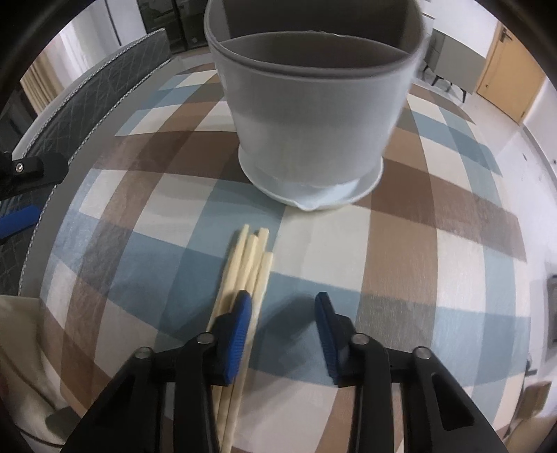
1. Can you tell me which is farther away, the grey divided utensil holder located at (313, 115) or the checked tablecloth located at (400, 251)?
the checked tablecloth
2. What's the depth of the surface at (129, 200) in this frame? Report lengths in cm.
16.6 cm
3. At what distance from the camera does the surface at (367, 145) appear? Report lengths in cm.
9.7 cm
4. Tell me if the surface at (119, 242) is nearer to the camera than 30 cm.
yes
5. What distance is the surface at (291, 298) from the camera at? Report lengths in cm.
13.0 cm
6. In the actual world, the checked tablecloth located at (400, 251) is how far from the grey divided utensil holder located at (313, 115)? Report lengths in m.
0.112 m
